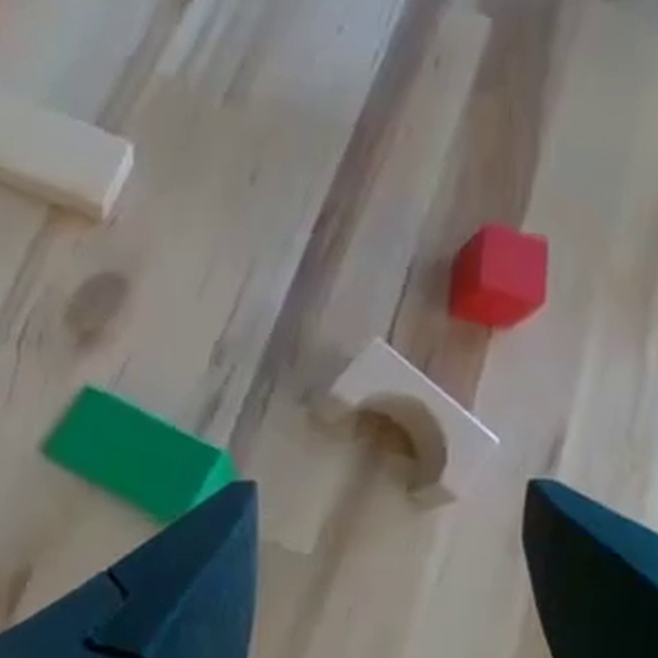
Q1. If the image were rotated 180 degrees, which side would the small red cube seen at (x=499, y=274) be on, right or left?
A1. Left

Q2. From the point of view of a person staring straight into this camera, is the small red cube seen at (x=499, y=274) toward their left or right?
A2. Left

